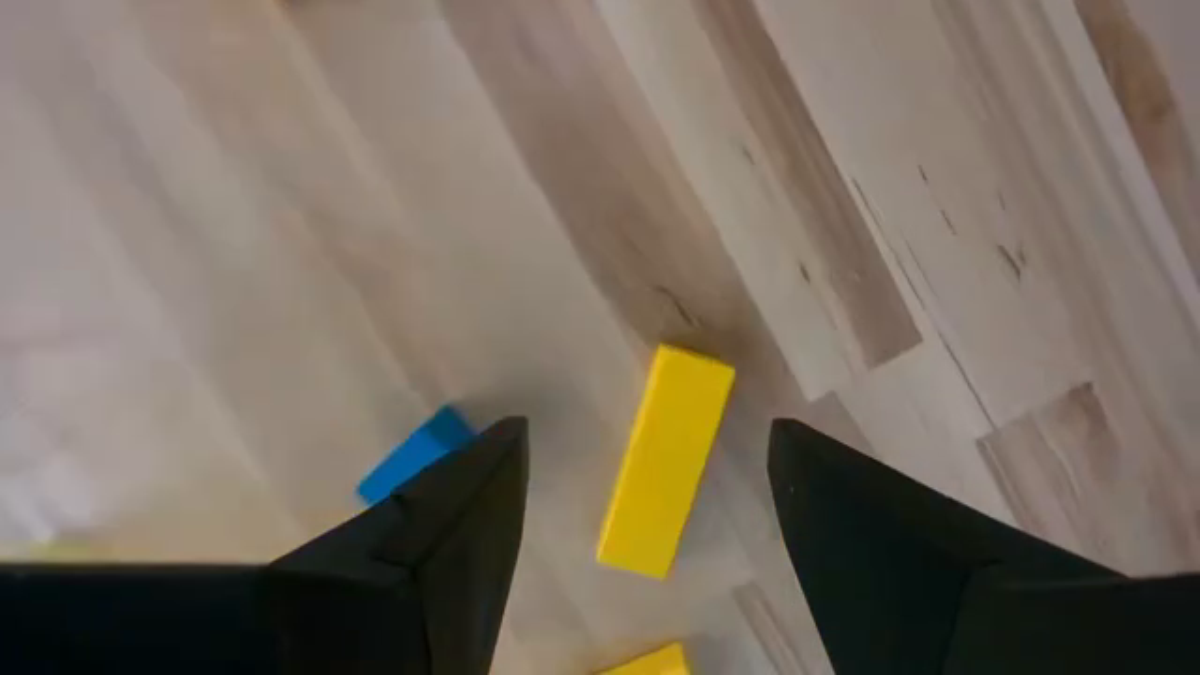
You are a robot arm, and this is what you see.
I'm curious how wide the yellow bar is. (in millimetres) Answer in JSON.

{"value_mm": 26}

Give me a length estimate for the yellow bar. (in millimetres) Answer in JSON.

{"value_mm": 74}

Range to the yellow bar, in millimetres? Answer in JSON.

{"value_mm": 192}

